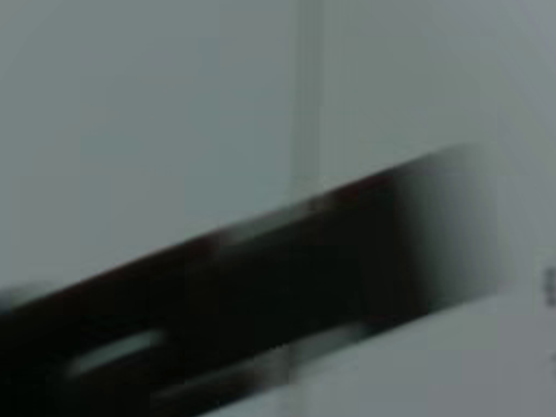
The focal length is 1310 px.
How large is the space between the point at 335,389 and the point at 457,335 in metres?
0.06

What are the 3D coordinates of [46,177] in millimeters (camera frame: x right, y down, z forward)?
(-121, -16, 681)

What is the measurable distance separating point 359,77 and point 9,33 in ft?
0.77

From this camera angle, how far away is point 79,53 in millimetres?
690

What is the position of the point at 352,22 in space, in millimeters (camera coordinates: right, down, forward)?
(34, -85, 599)

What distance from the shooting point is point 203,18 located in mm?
649

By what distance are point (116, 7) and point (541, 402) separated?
31.2 centimetres

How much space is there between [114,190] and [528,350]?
235 millimetres

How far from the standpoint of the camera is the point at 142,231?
0.64 meters

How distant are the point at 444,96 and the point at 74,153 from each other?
8.22 inches

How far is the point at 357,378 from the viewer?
1.812ft

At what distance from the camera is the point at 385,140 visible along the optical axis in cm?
57.4

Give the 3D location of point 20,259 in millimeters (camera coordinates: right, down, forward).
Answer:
(-133, 26, 678)

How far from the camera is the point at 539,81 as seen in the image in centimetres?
54.1

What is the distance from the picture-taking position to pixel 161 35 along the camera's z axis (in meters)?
0.66

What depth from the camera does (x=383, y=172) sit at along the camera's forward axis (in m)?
0.57

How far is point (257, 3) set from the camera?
0.63 meters
